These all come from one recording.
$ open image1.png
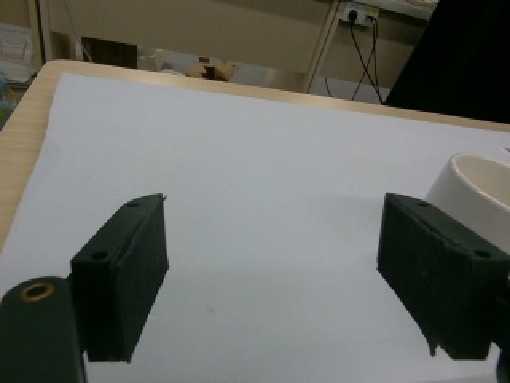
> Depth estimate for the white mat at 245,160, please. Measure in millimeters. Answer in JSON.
{"result_mm": 273}
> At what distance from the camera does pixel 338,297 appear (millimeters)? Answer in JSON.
{"result_mm": 188}
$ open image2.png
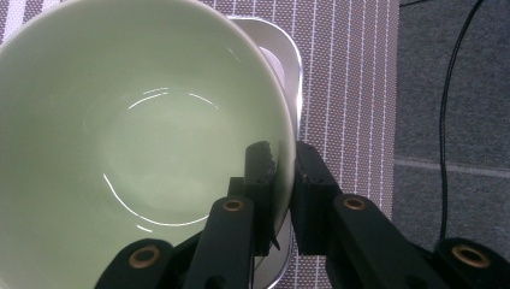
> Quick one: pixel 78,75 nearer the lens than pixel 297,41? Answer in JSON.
{"result": true}
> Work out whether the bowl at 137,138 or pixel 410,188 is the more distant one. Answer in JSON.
{"result": "pixel 410,188"}
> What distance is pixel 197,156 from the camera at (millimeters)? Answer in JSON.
{"result_mm": 139}
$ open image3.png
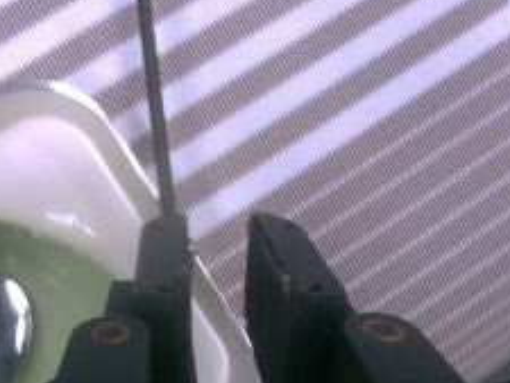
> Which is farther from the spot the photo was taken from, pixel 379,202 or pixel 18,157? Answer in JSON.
{"result": "pixel 379,202"}
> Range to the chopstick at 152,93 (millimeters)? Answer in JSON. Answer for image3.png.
{"result_mm": 186}
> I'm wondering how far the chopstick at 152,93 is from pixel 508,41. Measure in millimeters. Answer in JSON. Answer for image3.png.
{"result_mm": 152}
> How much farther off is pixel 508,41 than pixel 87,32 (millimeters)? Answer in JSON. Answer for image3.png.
{"result_mm": 48}
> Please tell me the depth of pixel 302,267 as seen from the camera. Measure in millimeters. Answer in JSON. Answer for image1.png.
{"result_mm": 198}
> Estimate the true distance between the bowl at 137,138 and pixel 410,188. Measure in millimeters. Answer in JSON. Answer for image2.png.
{"result_mm": 855}
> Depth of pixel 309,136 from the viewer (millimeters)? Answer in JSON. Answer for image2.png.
{"result_mm": 158}
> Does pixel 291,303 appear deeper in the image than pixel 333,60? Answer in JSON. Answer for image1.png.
{"result": false}
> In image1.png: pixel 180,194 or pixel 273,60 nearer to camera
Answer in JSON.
{"result": "pixel 180,194"}
